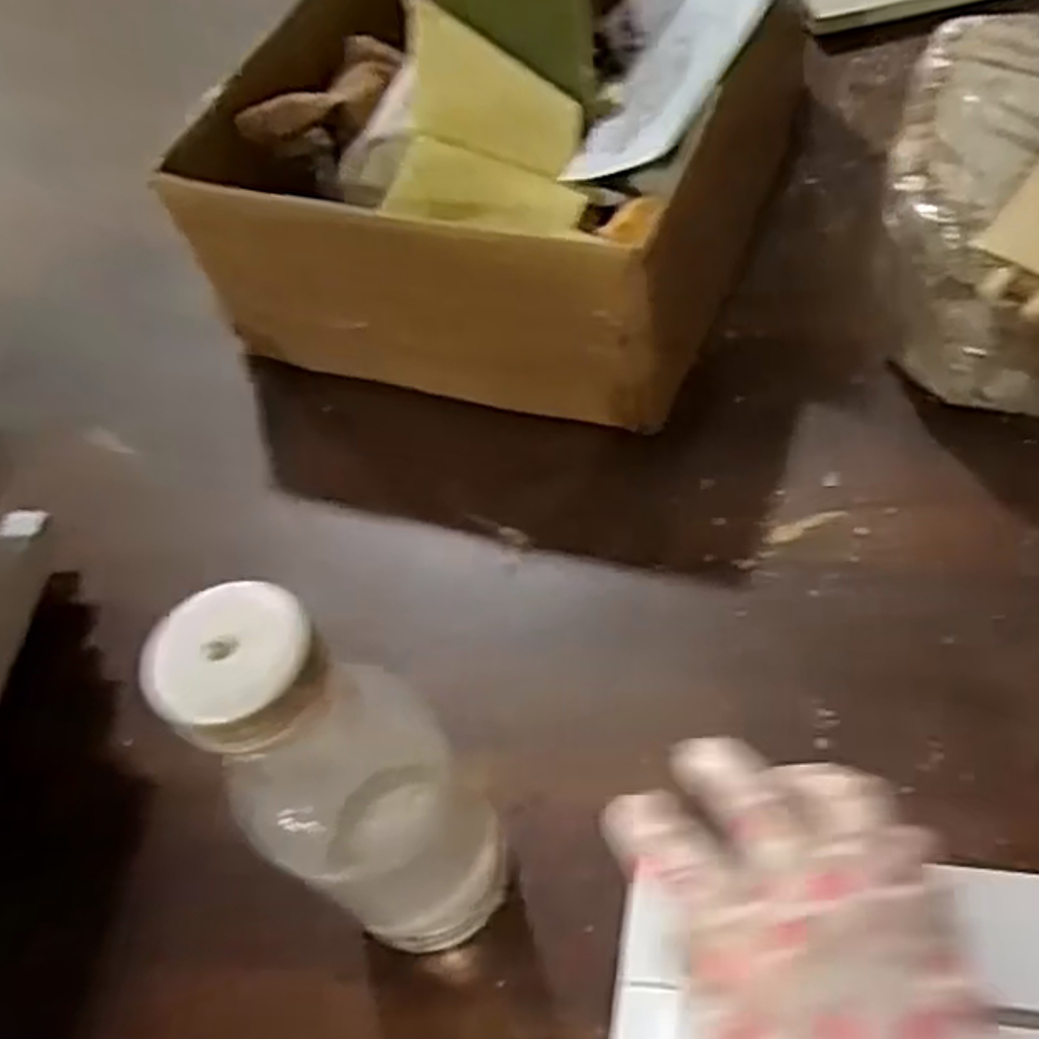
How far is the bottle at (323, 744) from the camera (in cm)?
33.1
